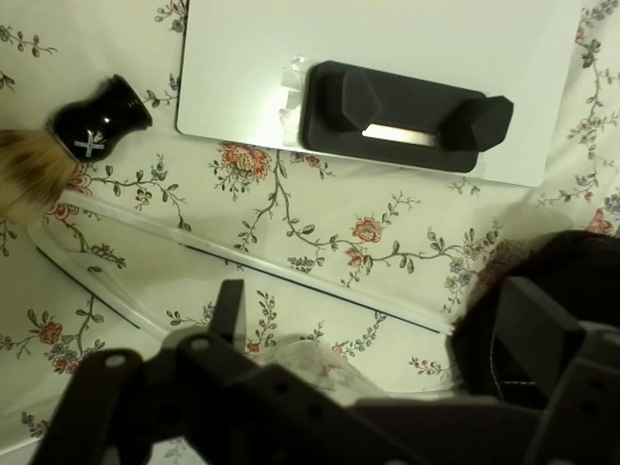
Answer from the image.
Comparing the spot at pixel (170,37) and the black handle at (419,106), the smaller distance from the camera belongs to the spot at pixel (170,37).
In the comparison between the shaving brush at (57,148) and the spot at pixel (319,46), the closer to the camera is the shaving brush at (57,148).
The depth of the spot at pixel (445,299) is 15.9 inches.
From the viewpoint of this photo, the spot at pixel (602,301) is 13.5 inches away.
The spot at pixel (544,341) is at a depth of 5.3 inches.
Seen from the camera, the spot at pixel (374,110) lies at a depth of 12.5 inches.
